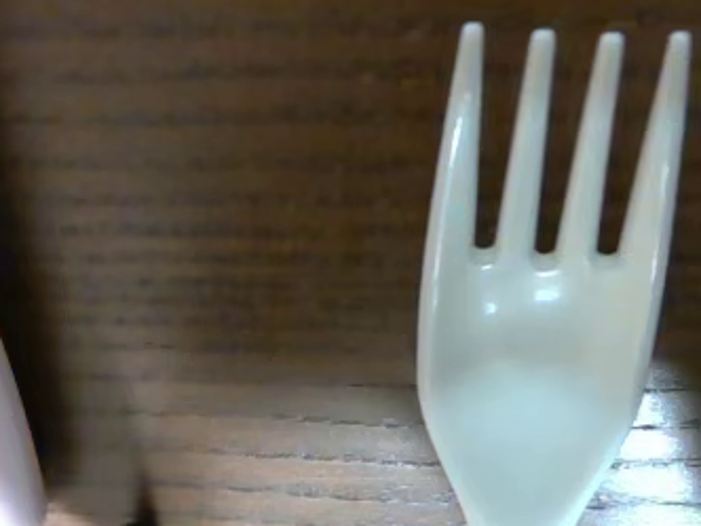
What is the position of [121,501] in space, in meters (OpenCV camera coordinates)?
(-0.031, 0.034, 0.100)

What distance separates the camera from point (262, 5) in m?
0.07

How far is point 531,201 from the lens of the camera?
7.1 cm

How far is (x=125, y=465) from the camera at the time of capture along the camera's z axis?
0.10 m

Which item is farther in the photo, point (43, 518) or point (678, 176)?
point (43, 518)

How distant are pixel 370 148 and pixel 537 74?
0.02m

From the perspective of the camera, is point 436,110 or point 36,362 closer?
point 436,110

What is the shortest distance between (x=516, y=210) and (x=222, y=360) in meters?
0.04

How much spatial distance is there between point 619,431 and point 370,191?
1.62 inches

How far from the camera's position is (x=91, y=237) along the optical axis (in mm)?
83

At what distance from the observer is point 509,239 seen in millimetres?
73

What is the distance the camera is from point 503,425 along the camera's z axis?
0.08 m

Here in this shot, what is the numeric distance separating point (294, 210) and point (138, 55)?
2.1 centimetres

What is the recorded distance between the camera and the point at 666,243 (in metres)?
0.07

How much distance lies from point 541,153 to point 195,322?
0.04 m

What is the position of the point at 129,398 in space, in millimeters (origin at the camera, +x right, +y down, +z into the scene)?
(-27, 17, 92)

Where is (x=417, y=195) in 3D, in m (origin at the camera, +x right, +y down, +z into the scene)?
(0.007, -0.007, 0.074)

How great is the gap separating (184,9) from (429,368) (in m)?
0.04

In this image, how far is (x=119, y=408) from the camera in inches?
3.66

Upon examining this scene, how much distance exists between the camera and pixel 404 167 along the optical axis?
0.07 m

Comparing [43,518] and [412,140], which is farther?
[43,518]
